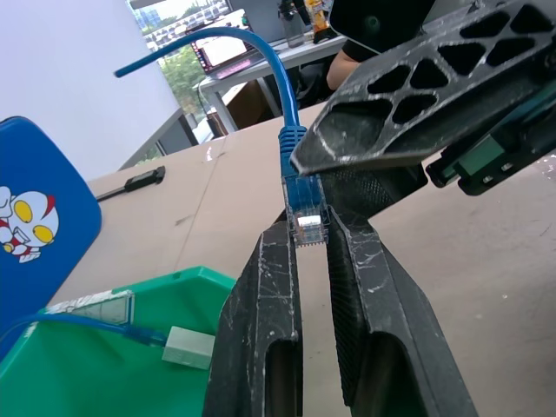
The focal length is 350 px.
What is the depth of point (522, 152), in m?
0.09
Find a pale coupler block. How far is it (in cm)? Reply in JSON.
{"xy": [187, 347], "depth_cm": 23.5}
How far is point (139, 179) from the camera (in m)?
0.59
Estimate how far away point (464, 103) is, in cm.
7.6
